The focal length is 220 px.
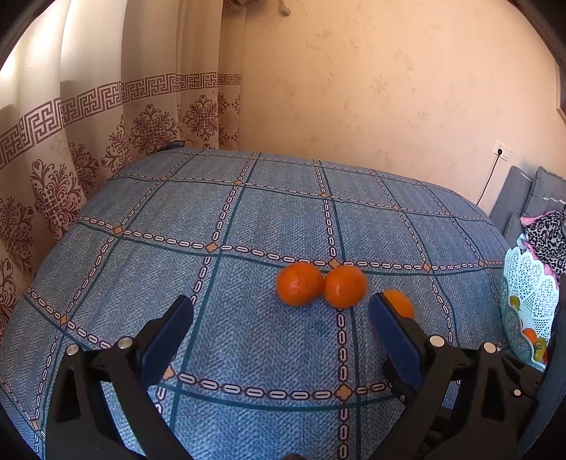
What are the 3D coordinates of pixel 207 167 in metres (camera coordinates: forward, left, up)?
(0.341, 0.122, 0.112)

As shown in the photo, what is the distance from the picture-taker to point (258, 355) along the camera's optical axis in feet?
0.458

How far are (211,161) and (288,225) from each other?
0.216 metres

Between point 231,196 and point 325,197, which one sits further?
point 325,197

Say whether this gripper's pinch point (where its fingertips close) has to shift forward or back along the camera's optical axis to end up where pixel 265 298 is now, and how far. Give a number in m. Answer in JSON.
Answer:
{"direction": "forward", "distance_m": 0.047}

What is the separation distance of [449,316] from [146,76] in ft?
2.196

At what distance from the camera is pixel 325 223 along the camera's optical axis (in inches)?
10.37

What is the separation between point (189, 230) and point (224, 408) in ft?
0.594

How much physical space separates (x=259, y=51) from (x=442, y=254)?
992mm

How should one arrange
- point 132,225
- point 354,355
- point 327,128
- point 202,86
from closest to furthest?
1. point 354,355
2. point 132,225
3. point 202,86
4. point 327,128

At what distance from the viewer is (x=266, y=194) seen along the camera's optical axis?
0.293m

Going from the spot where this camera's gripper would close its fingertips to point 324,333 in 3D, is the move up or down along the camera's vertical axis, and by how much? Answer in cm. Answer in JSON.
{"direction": "down", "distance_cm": 4.6}

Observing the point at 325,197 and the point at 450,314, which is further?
the point at 325,197

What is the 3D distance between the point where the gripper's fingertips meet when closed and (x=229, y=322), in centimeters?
5.8

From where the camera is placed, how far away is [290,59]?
0.714 metres

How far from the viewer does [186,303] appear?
0.319 ft

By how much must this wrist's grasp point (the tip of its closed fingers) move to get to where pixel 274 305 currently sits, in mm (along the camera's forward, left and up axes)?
(45, 5, -25)

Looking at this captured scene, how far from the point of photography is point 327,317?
0.171 m

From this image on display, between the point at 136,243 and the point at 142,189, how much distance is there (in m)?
0.115

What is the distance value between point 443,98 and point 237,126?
103.3 centimetres

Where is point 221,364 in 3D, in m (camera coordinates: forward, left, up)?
(0.129, 0.042, -0.092)

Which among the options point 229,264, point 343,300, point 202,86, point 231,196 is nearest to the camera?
point 343,300

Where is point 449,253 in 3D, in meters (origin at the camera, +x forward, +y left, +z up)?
(0.242, -0.241, -0.028)

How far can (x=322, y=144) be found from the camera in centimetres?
95.5

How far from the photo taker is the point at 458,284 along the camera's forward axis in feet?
0.657

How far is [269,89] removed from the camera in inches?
31.99

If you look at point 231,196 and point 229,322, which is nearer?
point 229,322
